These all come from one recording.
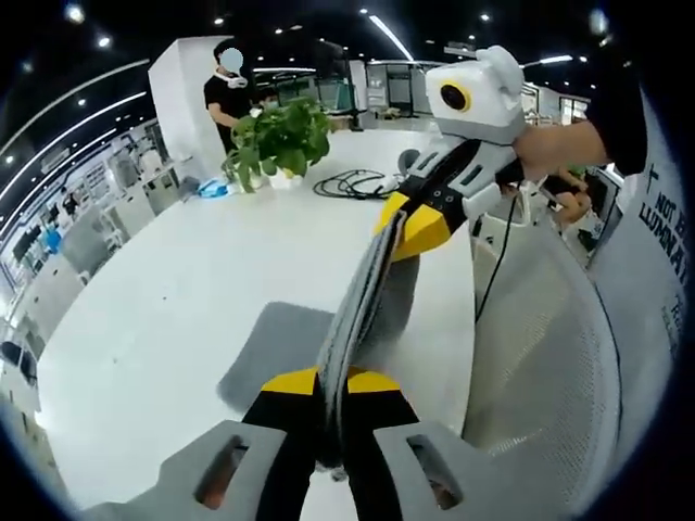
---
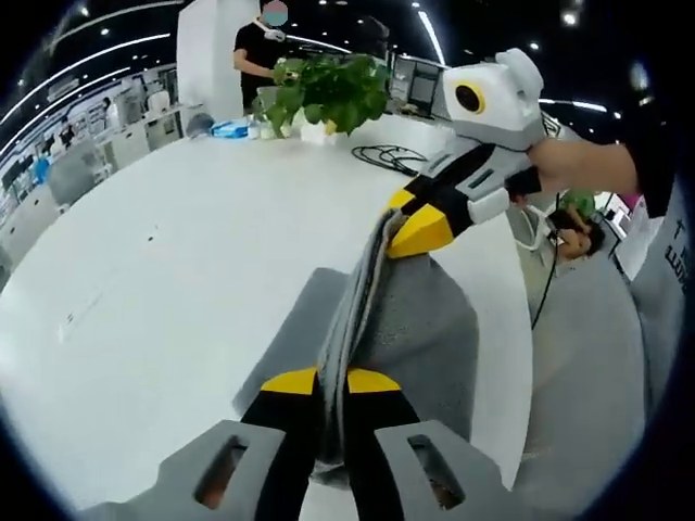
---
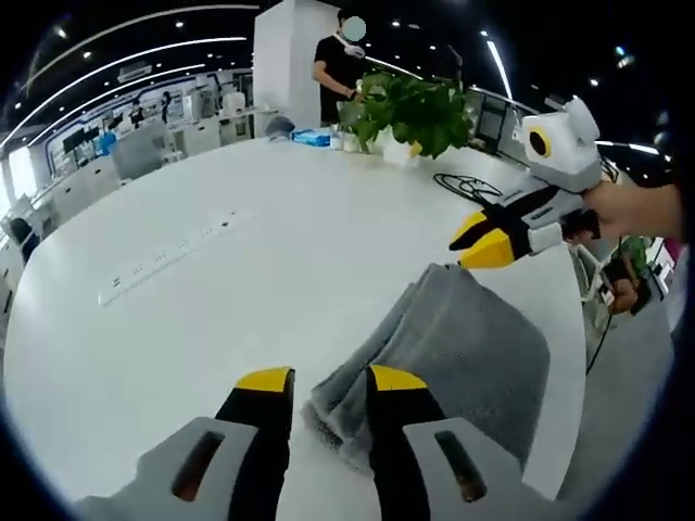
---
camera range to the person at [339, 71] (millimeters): 1101
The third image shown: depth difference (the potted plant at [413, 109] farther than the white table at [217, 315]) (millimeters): 254
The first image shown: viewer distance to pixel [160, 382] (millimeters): 260
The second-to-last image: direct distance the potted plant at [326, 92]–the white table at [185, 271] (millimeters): 513
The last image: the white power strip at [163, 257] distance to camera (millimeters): 261
